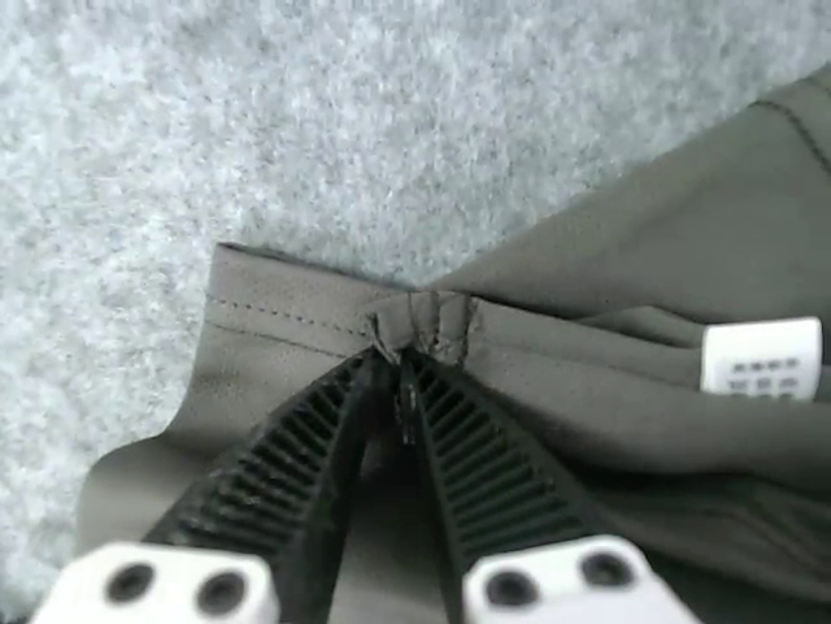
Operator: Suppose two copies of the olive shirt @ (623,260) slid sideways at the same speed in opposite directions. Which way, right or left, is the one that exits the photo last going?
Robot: left
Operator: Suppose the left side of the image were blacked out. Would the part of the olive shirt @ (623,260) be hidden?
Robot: no
